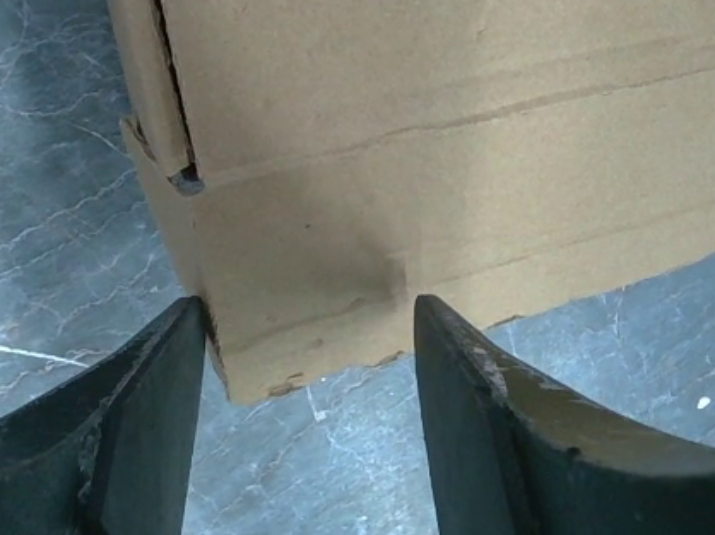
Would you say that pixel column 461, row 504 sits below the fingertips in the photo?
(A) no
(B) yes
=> B
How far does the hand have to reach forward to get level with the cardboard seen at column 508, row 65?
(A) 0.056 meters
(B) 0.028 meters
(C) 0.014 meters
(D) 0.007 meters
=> B
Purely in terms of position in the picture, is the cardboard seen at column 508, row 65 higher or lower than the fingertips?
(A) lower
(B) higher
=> B
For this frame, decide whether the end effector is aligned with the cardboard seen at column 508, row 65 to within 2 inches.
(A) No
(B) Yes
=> A
